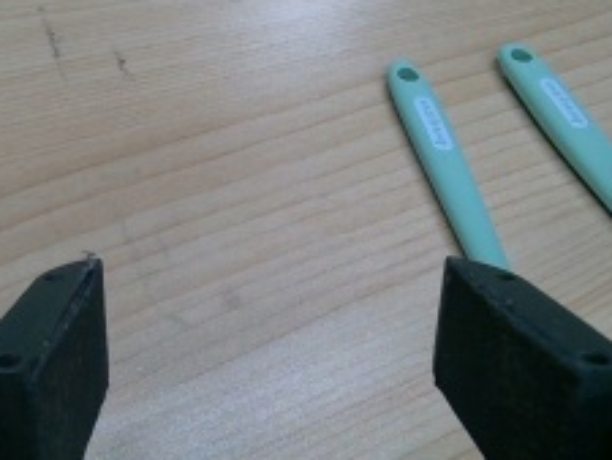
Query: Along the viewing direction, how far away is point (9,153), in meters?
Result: 0.178
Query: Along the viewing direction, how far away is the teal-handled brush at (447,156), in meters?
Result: 0.203
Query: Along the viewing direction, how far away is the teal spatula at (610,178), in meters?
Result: 0.212
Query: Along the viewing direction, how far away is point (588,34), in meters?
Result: 0.267
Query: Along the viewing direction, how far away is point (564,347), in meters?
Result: 0.078
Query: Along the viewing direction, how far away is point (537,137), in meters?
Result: 0.226
